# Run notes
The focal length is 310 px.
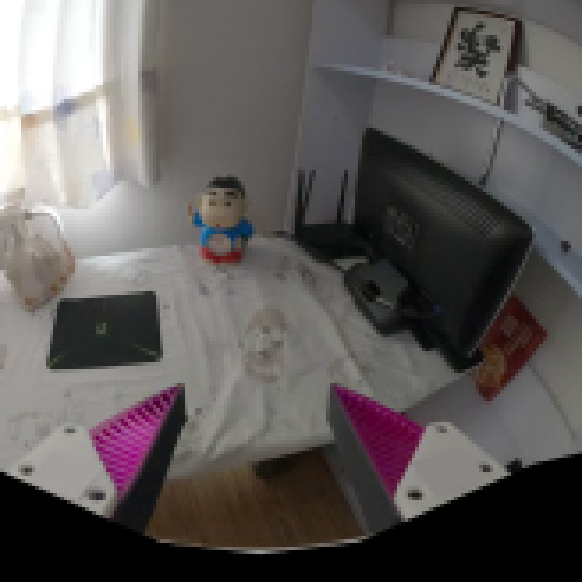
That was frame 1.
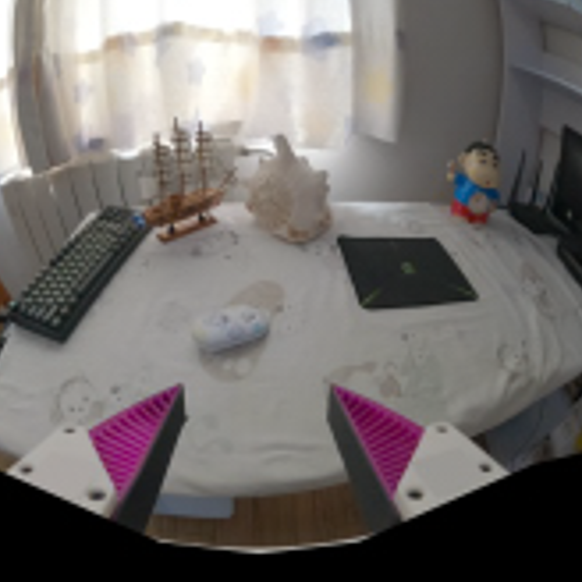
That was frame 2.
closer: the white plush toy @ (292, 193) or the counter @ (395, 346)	The counter.
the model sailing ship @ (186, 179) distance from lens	540mm.
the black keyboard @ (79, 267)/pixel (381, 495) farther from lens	The black keyboard @ (79, 267).
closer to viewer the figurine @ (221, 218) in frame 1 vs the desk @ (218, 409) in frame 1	The desk.
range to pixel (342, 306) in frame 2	475mm.
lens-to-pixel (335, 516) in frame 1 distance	1034mm.
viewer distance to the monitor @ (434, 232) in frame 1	571mm.
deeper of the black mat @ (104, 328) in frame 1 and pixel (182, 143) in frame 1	Pixel (182, 143) in frame 1.
